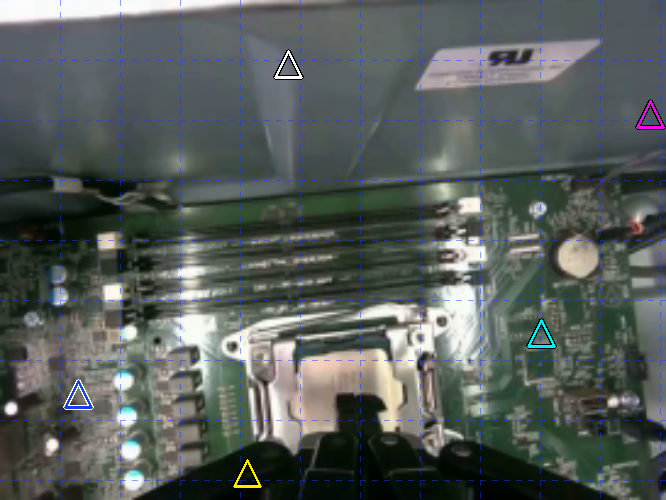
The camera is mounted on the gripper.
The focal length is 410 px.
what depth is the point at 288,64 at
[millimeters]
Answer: 67
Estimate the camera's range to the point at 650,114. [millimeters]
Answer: 123
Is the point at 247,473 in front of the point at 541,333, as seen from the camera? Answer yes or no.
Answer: Yes.
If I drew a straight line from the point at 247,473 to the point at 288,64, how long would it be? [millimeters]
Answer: 90
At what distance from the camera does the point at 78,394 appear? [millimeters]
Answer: 175
